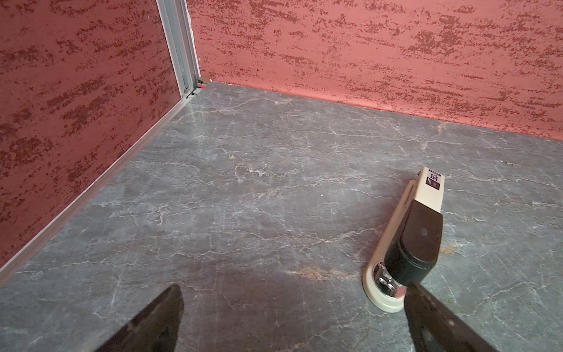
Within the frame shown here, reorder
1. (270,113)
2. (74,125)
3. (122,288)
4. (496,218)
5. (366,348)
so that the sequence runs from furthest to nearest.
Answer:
1. (270,113)
2. (74,125)
3. (496,218)
4. (122,288)
5. (366,348)

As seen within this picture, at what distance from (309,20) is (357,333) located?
1.302ft

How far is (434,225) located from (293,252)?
117 mm

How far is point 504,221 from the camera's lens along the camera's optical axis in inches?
9.42

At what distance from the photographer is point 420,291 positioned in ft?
0.275

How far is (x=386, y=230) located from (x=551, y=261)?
16.8 cm

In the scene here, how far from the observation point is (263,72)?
43.4cm

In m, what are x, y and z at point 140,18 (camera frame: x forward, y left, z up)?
(0.337, 0.210, 0.221)

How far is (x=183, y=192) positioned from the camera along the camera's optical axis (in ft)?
0.819

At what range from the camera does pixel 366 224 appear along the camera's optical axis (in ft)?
0.755

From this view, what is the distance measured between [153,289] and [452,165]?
1.213 feet

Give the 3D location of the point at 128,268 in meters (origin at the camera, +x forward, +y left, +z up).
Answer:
(0.195, 0.126, -0.072)

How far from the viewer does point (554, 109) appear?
355 mm

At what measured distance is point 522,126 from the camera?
0.388m

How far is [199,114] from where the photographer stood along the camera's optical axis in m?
0.352

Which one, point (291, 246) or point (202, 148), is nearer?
point (291, 246)

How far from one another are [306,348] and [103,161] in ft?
1.124

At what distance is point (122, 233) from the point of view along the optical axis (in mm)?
215

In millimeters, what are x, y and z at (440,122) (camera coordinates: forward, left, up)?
(373, -278, 89)

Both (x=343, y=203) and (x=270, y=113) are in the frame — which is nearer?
(x=343, y=203)

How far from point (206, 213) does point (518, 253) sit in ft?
1.043

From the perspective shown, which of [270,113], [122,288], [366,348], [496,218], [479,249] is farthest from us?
[270,113]

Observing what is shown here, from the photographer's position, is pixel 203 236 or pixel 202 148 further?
pixel 202 148
